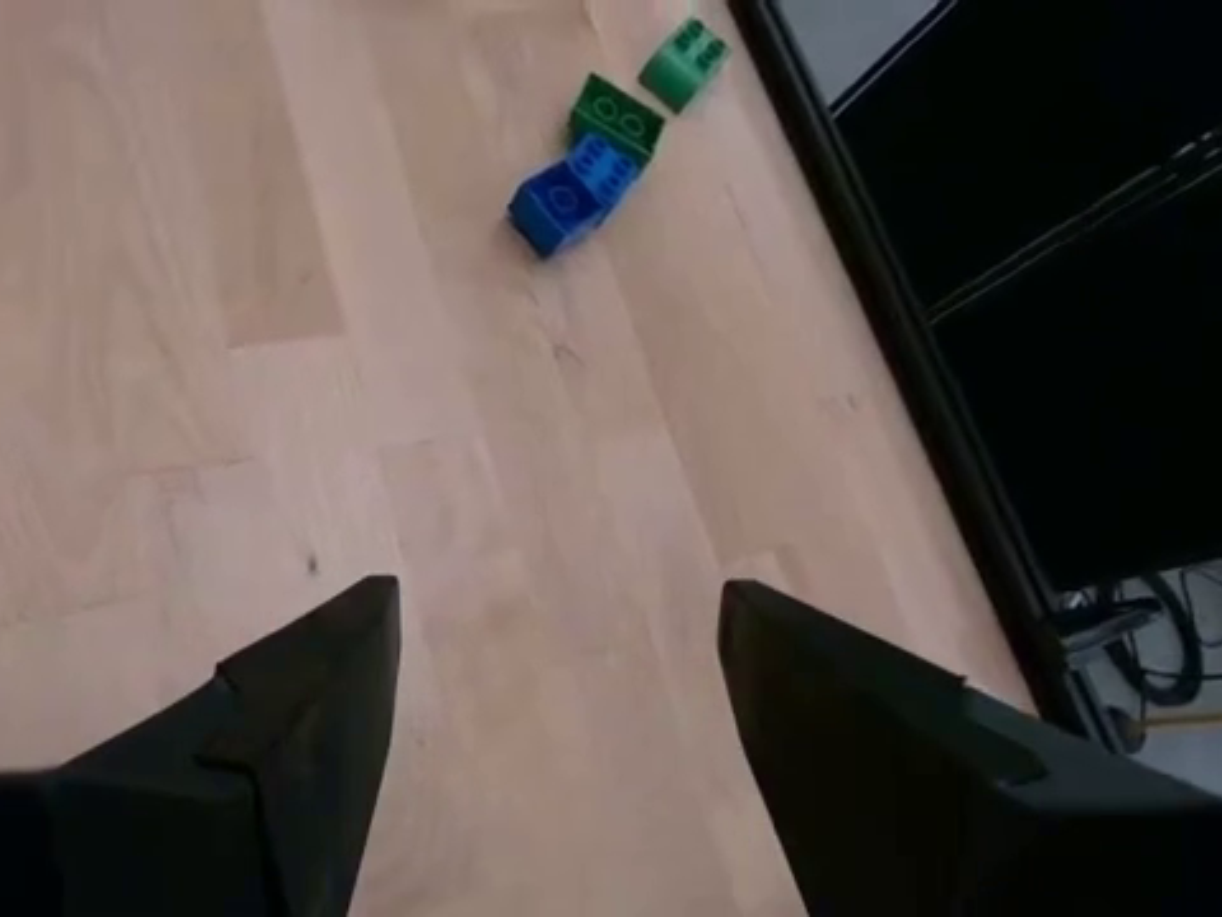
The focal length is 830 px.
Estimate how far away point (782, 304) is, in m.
0.44
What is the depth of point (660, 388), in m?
0.39
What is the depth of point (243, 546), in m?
0.30
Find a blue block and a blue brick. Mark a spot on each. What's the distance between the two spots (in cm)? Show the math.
Blue block: pixel (599, 164), depth ≈ 40.5 cm
Blue brick: pixel (553, 205), depth ≈ 37.8 cm
Difference across the image ≈ 3.8 cm
Depth difference = 40.5 − 37.8 = 2.7 cm
Distance = √(difference across the image² + depth difference²) = √(3.8² + 2.7²) = 4.7 cm
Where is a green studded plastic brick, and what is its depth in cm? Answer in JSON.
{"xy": [688, 59], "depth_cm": 45.8}
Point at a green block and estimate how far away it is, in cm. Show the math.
Location: (609, 115)
Edges: (576, 107), (658, 134)
Size in the image = √((658 − 576)² + (134 − 107)²) = 86 px
True size ≈ 4.5 cm
Depth = focal length × true size / size in the image = 830 × 4.5 / 86 = 43.4 cm
